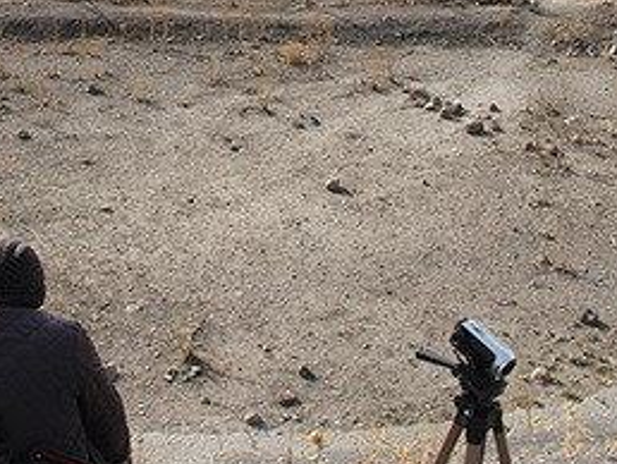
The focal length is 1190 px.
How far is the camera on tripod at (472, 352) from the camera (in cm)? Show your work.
Opposite edges: (416, 350), (497, 397)
True size: about 30.6 cm
Size in the image = sqrt((497 - 416)^2 + (397 - 350)^2) = 94 px
Distance = focal length * true size / size in the image = 1190 * 30.6 / 94 = 387.4 cm
